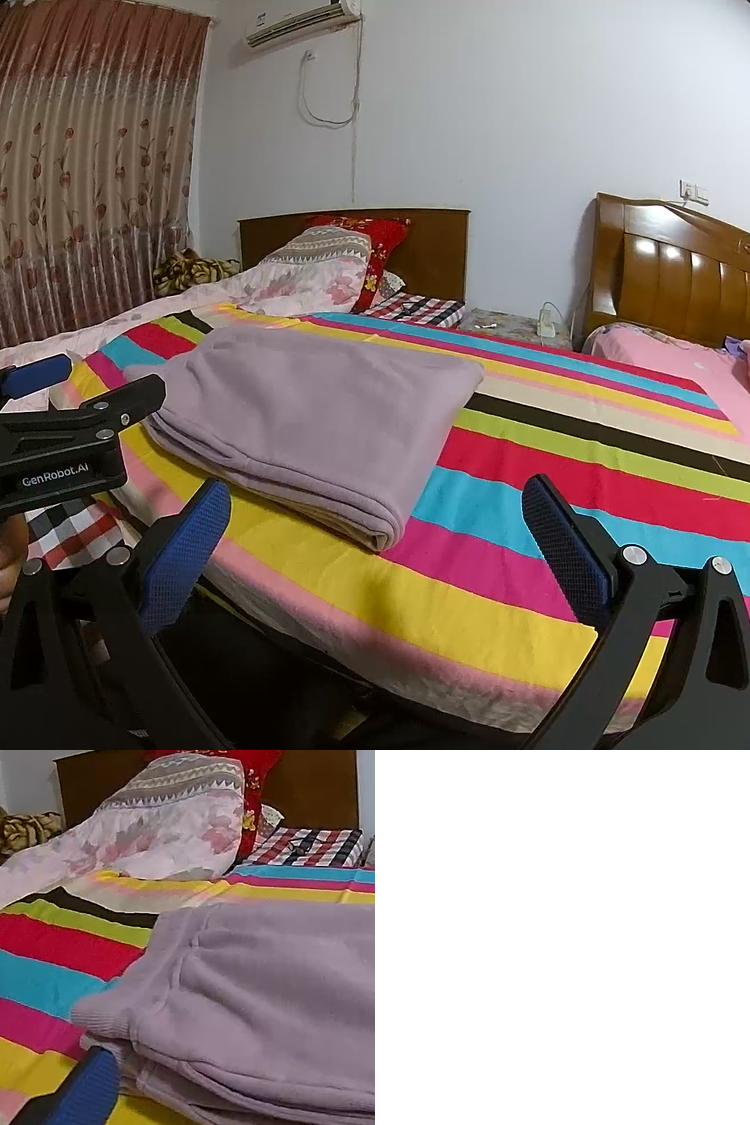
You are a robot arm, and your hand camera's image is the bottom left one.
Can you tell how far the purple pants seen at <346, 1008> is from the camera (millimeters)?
About 223 mm.
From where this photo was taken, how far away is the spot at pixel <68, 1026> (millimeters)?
About 355 mm.
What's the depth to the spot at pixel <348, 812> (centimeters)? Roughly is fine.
About 155 cm.
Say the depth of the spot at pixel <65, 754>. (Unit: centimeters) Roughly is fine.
About 203 cm.
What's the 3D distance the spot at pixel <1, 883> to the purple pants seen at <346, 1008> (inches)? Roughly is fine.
About 48 in.
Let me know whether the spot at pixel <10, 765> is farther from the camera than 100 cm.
Yep.
